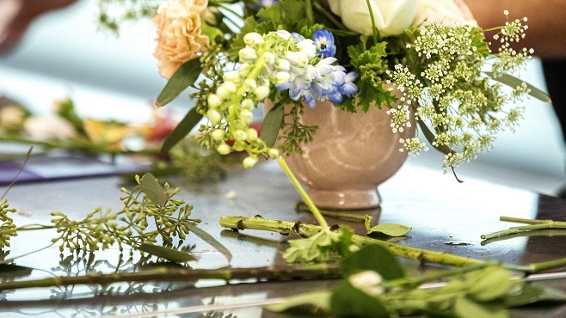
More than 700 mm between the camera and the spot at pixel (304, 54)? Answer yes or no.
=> Yes.
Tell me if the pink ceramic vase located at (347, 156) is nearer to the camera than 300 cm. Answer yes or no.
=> Yes.
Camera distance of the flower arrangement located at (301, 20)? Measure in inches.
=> About 44.2 in.
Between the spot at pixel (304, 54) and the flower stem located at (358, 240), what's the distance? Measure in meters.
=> About 0.140 m.
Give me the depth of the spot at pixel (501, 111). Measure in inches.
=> About 43.1 in.
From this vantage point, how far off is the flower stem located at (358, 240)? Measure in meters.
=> About 1.079 m.
